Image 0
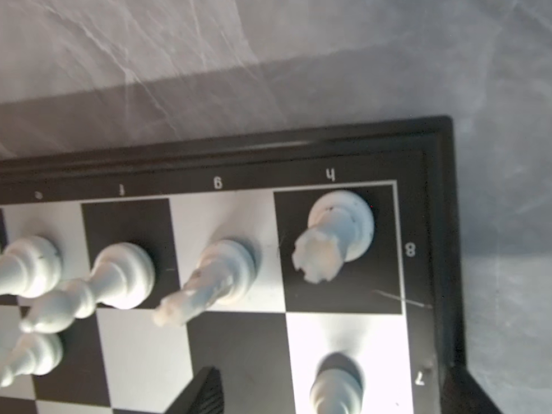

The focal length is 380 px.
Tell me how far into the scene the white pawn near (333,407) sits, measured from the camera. About 0.107 meters from the camera.
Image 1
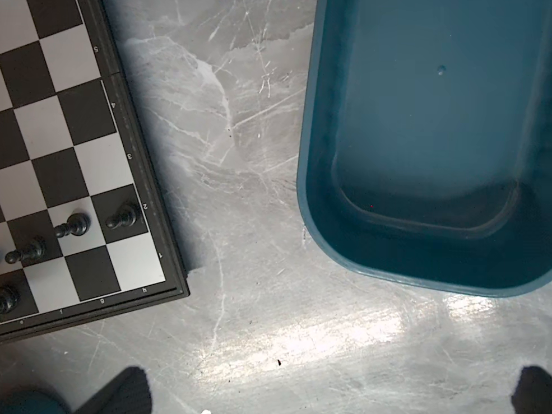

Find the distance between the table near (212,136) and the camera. That's 0.292 meters.
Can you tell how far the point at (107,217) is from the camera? It's 0.295 meters away.
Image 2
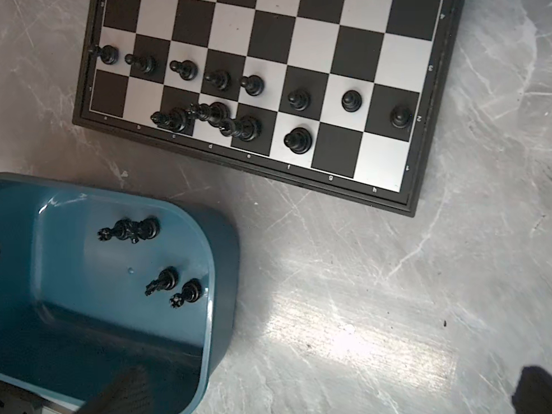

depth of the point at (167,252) About 0.376 meters from the camera.
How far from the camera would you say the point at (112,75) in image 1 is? Looks like 0.277 meters.
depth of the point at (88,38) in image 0 0.151 meters from the camera.
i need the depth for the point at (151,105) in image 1 Its depth is about 0.299 meters.
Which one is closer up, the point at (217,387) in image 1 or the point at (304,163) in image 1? Going with the point at (304,163) in image 1.
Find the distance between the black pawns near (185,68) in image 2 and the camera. About 0.314 meters.
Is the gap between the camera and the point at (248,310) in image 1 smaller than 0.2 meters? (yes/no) No
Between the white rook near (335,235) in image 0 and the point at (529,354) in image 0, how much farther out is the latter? The point at (529,354) in image 0 sits 0.031 meters further back.
